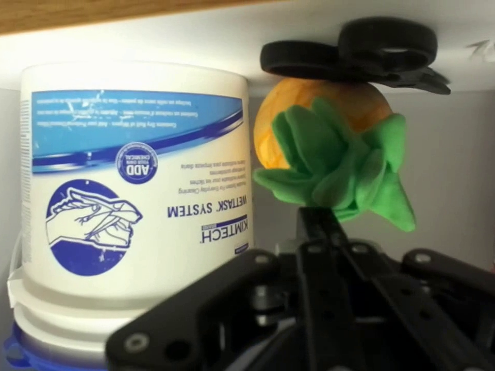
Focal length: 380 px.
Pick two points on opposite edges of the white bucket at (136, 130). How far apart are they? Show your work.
True span ≈ 14.6 cm
Edges: (22, 194), (251, 209)
Span in pixels = √((251 - 22)² + (209 - 194)²) = 229 px
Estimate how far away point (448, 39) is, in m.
0.161
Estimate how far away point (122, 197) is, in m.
0.213
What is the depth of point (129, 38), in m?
0.161
